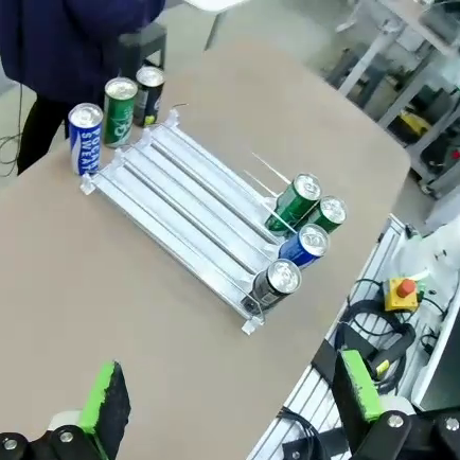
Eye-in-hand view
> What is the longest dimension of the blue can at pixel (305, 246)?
The estimated length of the blue can at pixel (305, 246) is 0.068 metres.
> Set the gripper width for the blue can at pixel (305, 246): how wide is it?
A gripper closing on the blue can at pixel (305, 246) needs an opening of about 0.047 metres.
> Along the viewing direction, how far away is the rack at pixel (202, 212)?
From where the picture was taken, the rack at pixel (202, 212) is about 0.673 metres away.
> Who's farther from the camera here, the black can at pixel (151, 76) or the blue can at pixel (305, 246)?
Of the black can at pixel (151, 76) and the blue can at pixel (305, 246), the camera is farther from the black can.
